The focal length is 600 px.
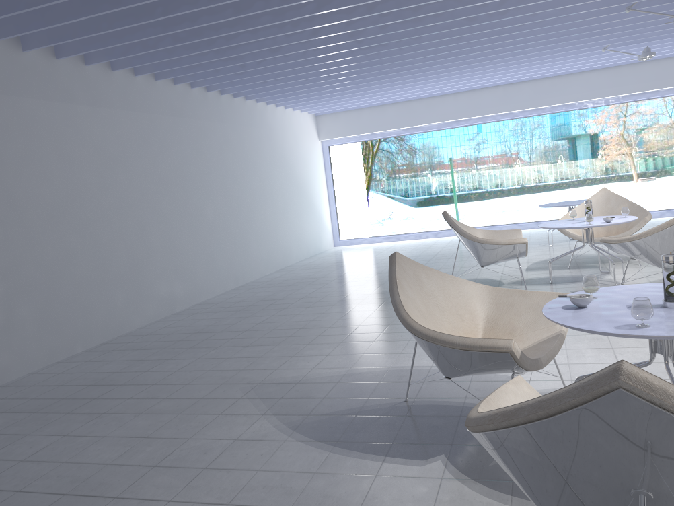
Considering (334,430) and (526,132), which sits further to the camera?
(526,132)

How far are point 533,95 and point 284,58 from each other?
204 inches

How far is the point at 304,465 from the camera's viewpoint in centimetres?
243

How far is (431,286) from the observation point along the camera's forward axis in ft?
9.61

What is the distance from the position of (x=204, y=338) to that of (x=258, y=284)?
8.79ft

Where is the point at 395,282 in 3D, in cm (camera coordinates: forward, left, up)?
(272, -27, -13)

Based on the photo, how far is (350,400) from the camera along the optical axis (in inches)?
122

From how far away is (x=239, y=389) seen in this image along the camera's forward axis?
350 centimetres

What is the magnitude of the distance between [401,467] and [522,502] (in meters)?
0.50

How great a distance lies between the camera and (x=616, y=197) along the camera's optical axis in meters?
6.33

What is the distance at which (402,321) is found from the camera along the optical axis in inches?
98.5

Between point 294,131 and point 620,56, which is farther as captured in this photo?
point 294,131

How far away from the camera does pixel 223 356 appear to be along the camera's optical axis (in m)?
4.29

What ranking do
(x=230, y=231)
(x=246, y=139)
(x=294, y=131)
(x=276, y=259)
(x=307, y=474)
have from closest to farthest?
(x=307, y=474), (x=230, y=231), (x=246, y=139), (x=276, y=259), (x=294, y=131)

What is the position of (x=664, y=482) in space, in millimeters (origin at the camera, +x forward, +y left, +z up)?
(1067, -587, -411)

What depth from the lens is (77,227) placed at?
5.10 metres

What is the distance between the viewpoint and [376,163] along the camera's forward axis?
12553 millimetres

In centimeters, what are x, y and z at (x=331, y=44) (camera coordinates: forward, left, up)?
(569, 5, 199)

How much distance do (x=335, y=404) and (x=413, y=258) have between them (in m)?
5.38

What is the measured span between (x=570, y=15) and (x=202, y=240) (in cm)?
461

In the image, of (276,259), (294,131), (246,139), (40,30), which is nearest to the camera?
(40,30)

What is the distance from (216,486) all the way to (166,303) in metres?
4.09

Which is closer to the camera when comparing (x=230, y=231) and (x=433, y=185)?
(x=230, y=231)
